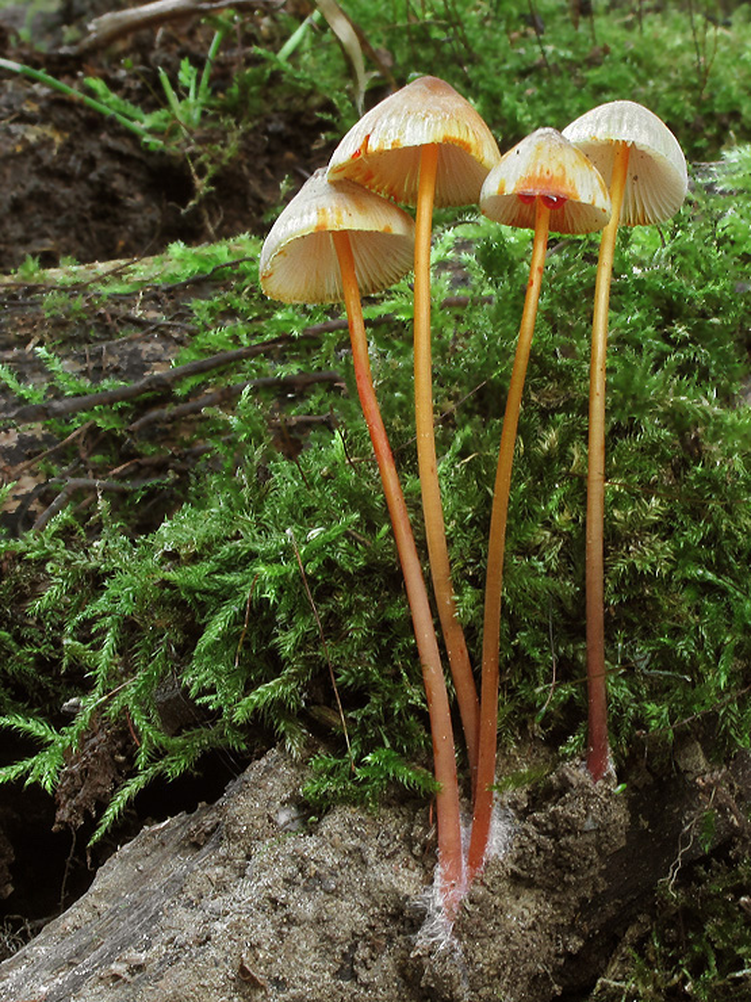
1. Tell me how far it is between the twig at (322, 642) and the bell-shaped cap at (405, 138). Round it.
~6 cm
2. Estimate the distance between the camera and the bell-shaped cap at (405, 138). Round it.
~10 cm
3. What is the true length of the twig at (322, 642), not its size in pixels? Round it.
~3 cm
